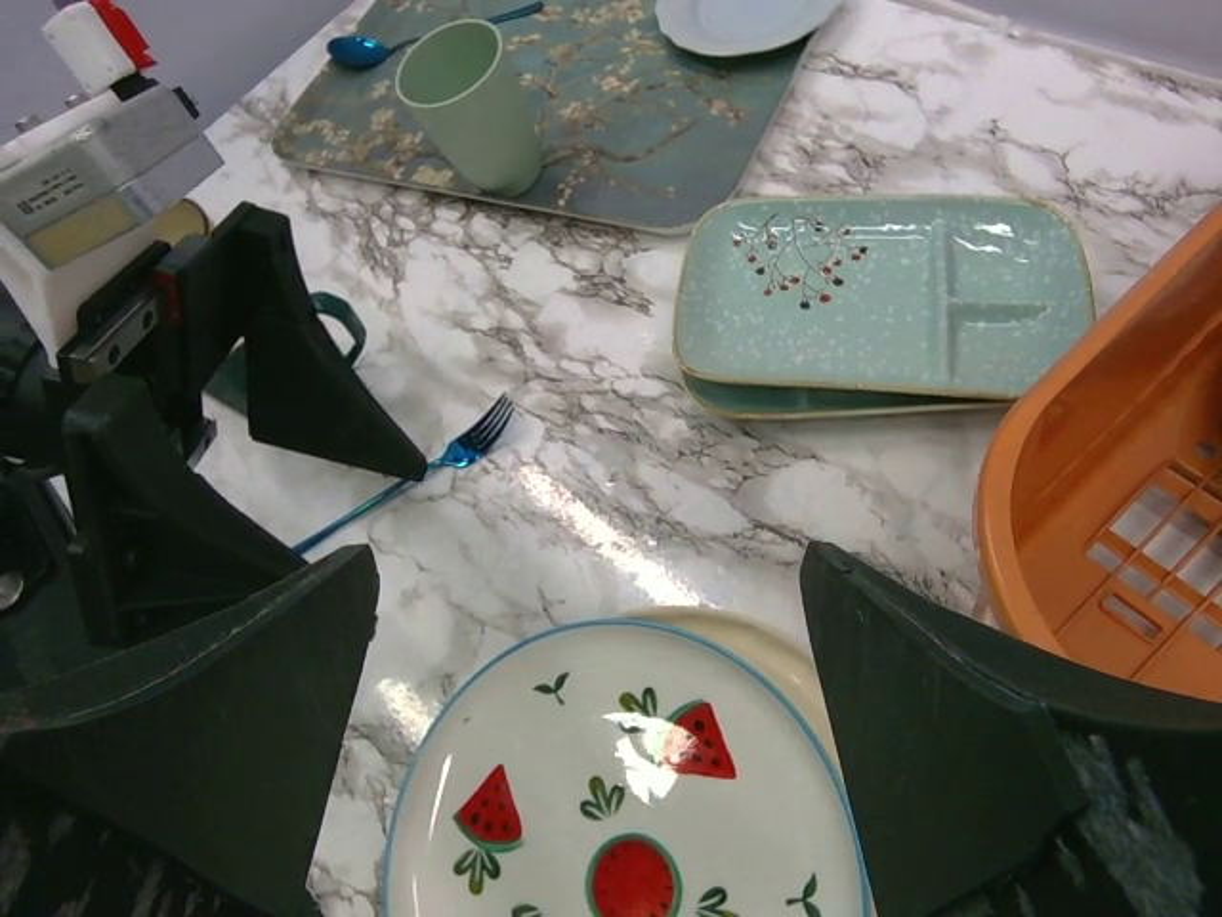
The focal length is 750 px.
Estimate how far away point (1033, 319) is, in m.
0.40
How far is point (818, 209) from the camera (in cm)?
45.5
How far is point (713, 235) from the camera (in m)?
0.46
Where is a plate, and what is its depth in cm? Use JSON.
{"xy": [951, 297], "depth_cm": 41.7}
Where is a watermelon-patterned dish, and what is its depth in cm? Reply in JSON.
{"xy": [617, 772], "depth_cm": 32.5}
